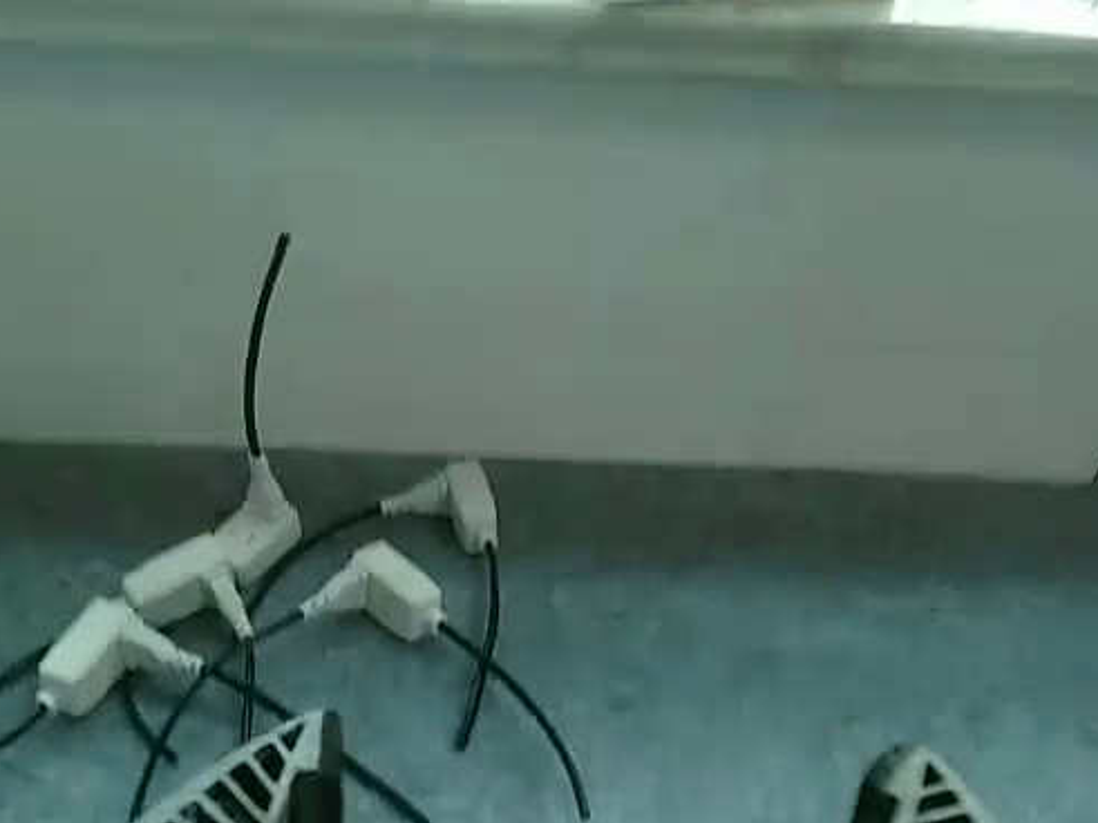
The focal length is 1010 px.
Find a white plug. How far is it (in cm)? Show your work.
Pixel: (381, 582)
Edge pixels: (332, 577), (441, 601)
Apparent size = √((441 − 332)² + (601 − 577)²) = 112 px
True size ≈ 5.4 cm
Depth = focal length × true size / apparent size = 1010 × 5.4 / 112 = 48.7 cm
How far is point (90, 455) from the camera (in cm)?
59.2
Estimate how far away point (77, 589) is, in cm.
50.3
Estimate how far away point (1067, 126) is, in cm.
48.0
